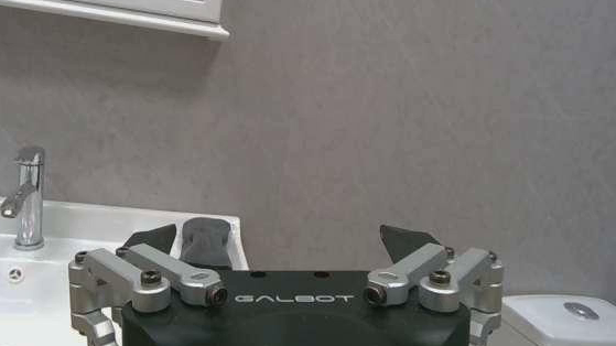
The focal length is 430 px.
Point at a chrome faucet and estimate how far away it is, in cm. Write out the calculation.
Position in the image: (24, 203)
Endpoints: (6, 198), (42, 199)
Span in the image = √((42 − 6)² + (199 − 198)²) = 36 px
Real span ≈ 6.2 cm
Distance = focal length × real span / span in the image = 430 × 6.2 / 36 = 74.1 cm
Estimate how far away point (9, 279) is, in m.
0.719
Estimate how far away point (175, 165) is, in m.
0.841
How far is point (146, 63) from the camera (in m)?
0.799
